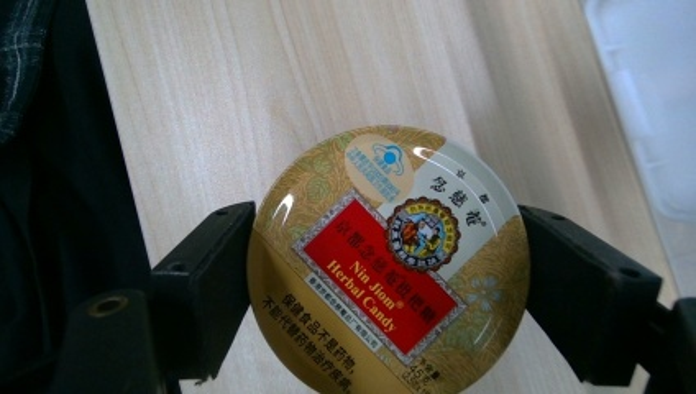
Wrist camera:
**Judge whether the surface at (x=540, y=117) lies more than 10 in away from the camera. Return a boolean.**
false

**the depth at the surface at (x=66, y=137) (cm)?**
It's 21.1 cm away.

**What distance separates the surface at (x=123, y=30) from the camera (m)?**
The surface at (x=123, y=30) sits about 0.158 m away.

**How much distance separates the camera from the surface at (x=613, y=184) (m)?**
0.150 m, roughly.

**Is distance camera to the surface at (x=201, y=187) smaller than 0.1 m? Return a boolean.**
false

